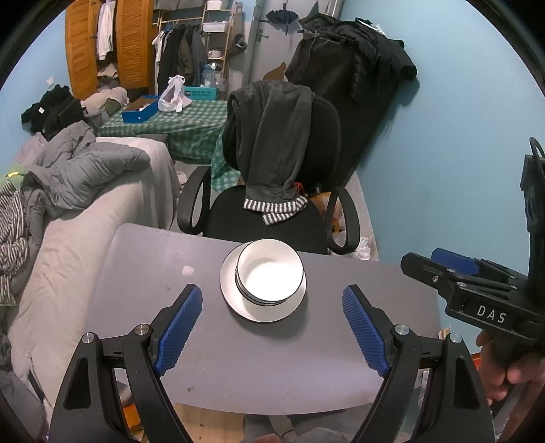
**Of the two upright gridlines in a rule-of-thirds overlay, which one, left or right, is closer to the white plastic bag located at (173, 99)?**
Left.

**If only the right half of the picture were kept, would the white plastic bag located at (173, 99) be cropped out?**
Yes.

